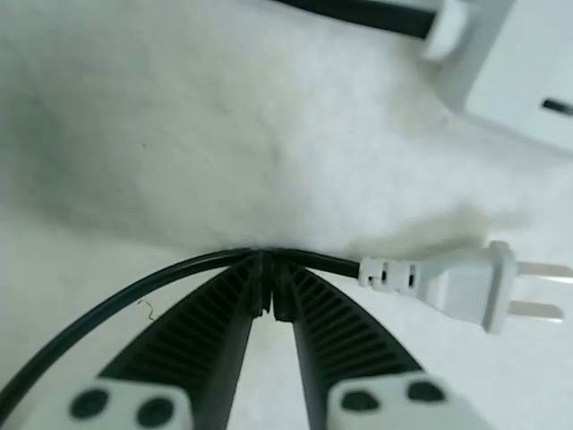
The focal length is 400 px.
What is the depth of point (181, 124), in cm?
12.5
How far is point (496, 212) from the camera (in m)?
0.139
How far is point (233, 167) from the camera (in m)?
0.132
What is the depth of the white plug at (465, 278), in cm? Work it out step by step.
Physical size ≈ 2.4 cm
Edges: (452, 316), (477, 248)
Size in the image = √((477 - 452)² + (316 - 248)²) = 72 px
Distance from the camera = focal length · physical size / size in the image = 400 · 2.4 / 72 = 13.3 cm
